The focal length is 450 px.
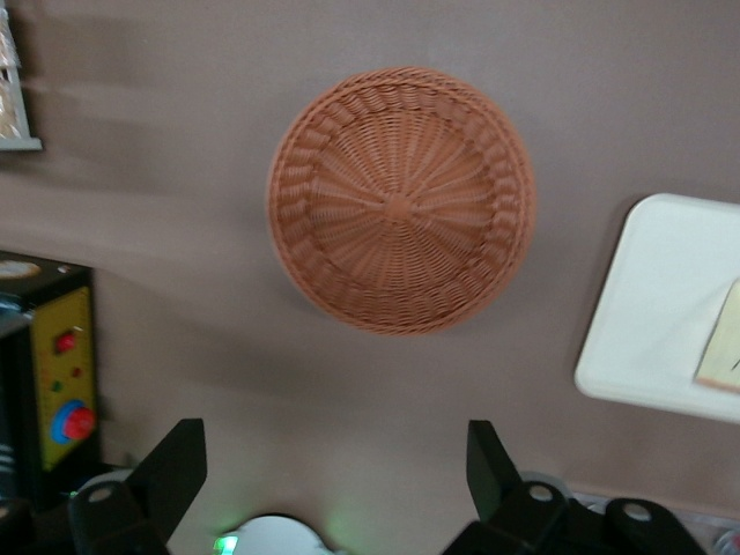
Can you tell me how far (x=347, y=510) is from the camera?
0.70 meters

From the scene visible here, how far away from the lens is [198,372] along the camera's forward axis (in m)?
0.64

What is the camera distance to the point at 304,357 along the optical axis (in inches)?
24.43

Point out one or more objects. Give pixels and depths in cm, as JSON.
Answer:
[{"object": "basket", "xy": [401, 215], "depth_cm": 53.7}]

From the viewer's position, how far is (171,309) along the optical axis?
0.61 meters

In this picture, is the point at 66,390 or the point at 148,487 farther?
the point at 66,390

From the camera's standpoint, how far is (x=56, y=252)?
600mm

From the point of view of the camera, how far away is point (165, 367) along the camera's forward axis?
64.3 cm

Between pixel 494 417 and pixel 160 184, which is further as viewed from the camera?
pixel 494 417

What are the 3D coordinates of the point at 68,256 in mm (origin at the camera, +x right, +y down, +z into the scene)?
(-411, -37, 601)

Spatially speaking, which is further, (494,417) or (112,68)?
(494,417)

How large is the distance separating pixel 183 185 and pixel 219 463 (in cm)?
42.0

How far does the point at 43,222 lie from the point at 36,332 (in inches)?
6.36

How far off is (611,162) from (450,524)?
56.1cm

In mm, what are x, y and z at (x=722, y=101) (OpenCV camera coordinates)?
(376, -197, 482)

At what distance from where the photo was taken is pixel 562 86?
1.608ft

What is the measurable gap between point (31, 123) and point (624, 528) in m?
0.70

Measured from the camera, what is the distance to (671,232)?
0.53m
